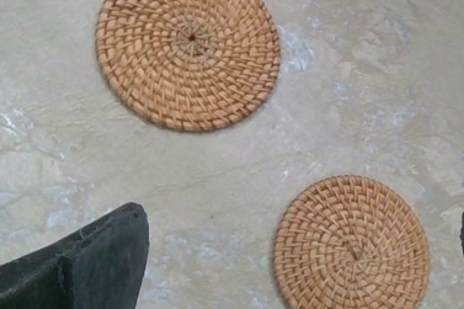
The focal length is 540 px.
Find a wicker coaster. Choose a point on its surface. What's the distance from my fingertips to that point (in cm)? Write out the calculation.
Where the fingertips would meet: at (304, 213), depth ≈ 15.0 cm
Wicker coaster: at (190, 52), depth ≈ 31.1 cm
Ahead = object depth - fingertip depth = 31.1 - 15.0 = 16.1 cm
Right of the fingertips ≈ -6.8 cm
Down from the fingertips ≈ -7.7 cm
Straight-line distance = √(ahead² + right² + down²) = √(16.1² + (-6.8)² + (-7.7)²) = 19.1 cm
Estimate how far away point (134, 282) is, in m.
0.139
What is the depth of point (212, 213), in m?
0.300
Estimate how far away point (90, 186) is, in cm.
28.3
